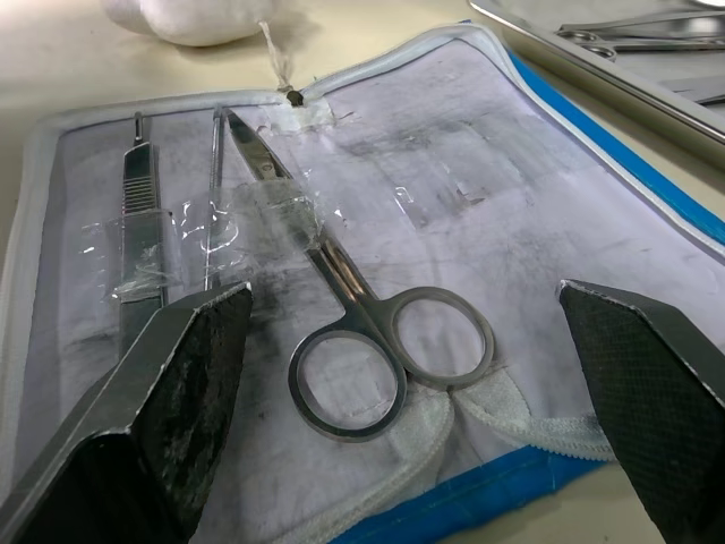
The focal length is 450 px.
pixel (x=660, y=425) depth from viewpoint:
6.6 cm.
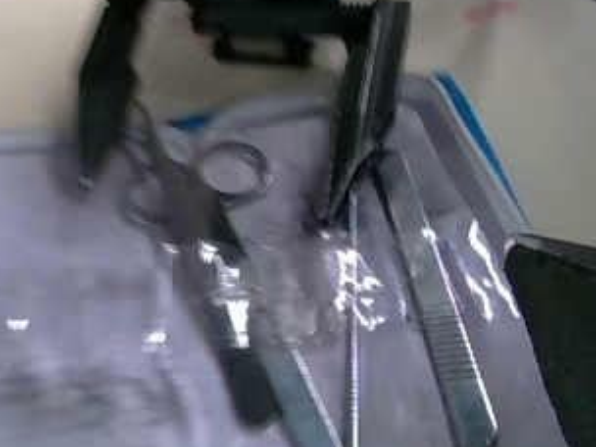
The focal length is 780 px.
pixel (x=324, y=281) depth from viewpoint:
19.8 cm.
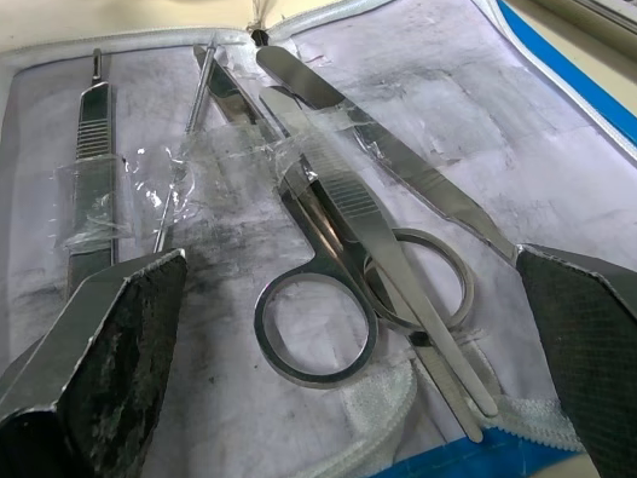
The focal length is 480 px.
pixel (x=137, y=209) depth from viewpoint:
11.4 cm.
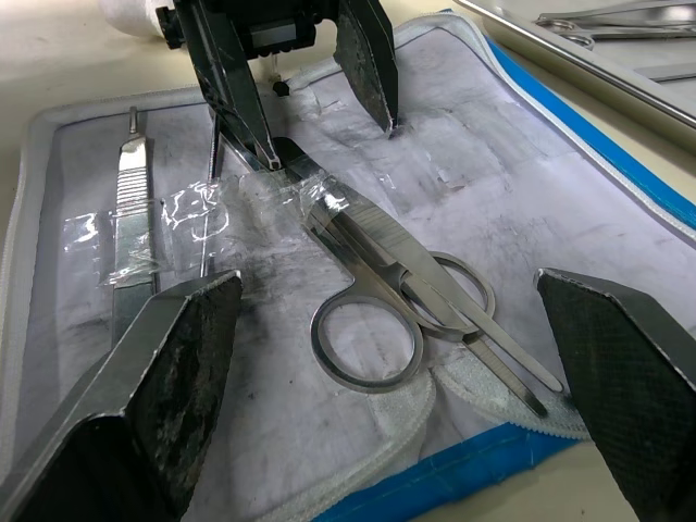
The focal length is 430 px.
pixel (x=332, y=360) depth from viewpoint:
9.5 cm.
